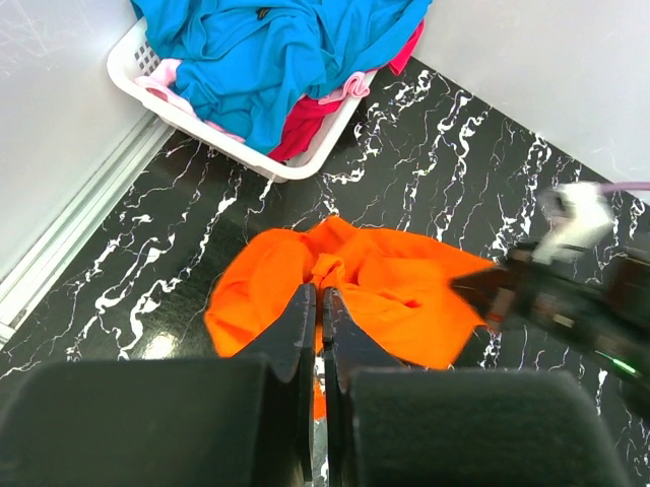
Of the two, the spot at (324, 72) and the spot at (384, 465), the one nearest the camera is the spot at (384, 465).
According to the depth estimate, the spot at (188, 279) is 48.1 centimetres from the camera.
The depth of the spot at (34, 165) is 41.3 centimetres.
